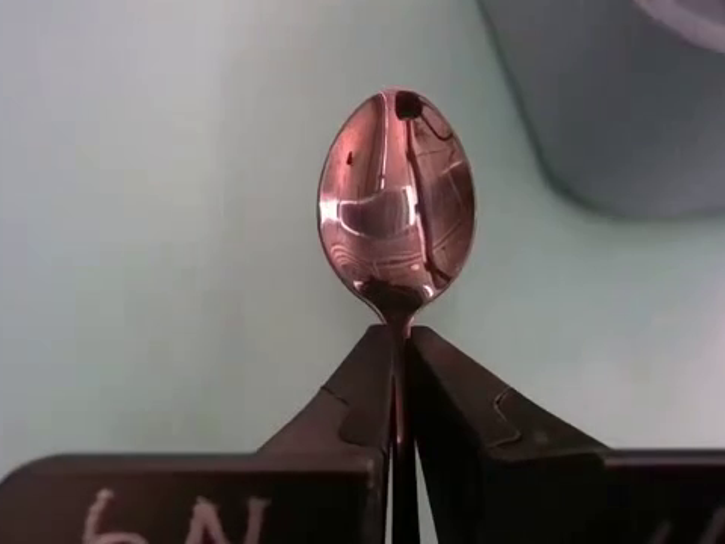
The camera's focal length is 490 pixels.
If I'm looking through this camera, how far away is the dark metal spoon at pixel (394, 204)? 10.5 cm
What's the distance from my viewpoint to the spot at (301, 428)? 6.3 cm
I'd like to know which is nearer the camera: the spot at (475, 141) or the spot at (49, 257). the spot at (49, 257)
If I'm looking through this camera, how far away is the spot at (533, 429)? 6.4 cm
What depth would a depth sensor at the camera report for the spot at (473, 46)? 22.3 cm
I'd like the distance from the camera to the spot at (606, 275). 16.9 cm
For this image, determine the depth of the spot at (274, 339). 15.1 cm
